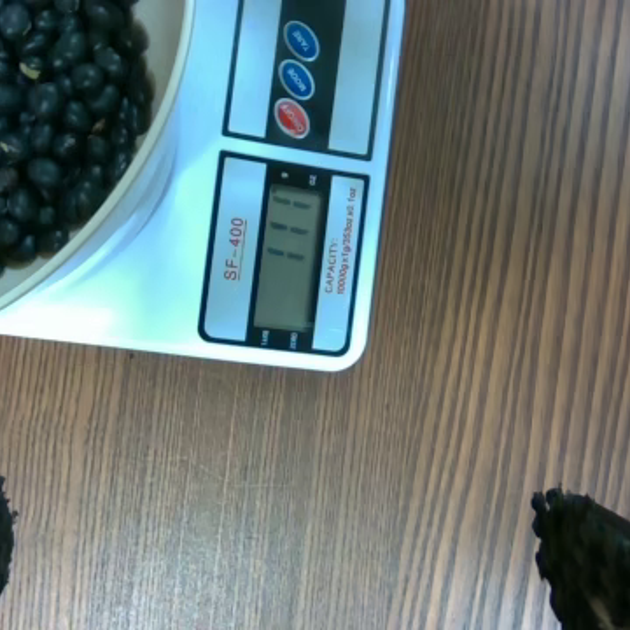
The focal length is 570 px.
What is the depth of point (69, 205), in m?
0.172
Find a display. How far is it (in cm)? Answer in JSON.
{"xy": [284, 294], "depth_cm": 20.5}
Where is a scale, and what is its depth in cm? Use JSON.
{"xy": [230, 277], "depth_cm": 20.1}
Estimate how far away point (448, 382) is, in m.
0.226
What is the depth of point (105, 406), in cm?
21.9
